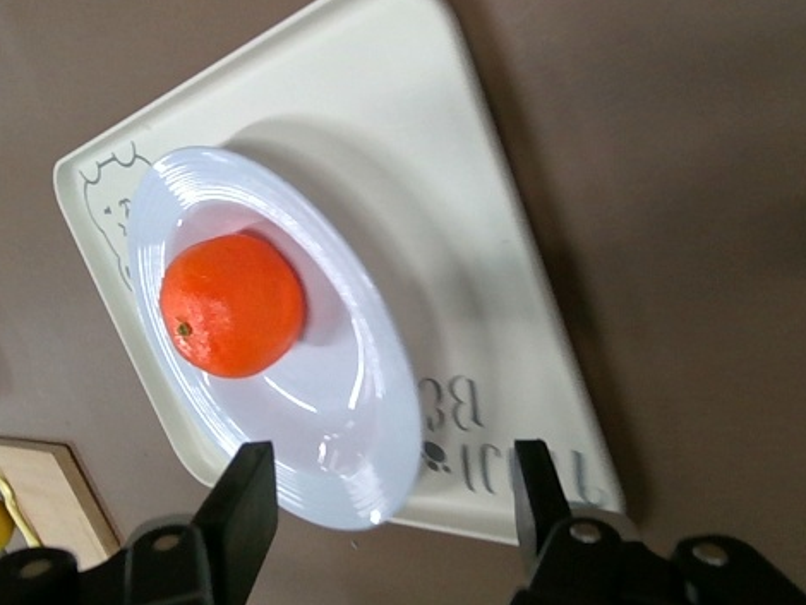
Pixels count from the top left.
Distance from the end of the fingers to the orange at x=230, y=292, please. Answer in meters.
About 0.184 m
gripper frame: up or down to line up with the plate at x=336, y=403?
Down
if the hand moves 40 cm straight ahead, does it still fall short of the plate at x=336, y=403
No
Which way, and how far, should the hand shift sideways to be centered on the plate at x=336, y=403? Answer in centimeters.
4.5 cm left
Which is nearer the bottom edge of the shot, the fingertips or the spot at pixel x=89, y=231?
The fingertips
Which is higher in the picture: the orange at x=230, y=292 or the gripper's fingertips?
The orange at x=230, y=292
